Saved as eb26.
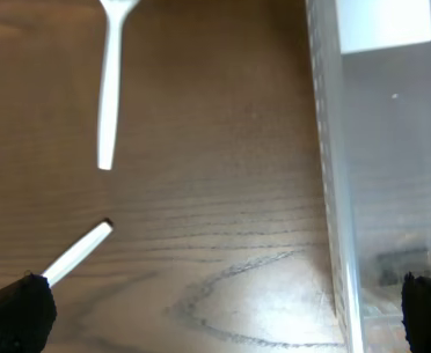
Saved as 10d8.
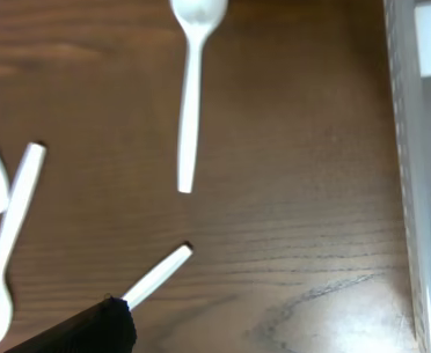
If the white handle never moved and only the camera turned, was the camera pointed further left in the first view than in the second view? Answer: no
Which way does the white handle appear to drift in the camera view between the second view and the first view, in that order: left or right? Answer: left
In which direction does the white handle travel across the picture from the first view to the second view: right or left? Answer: right
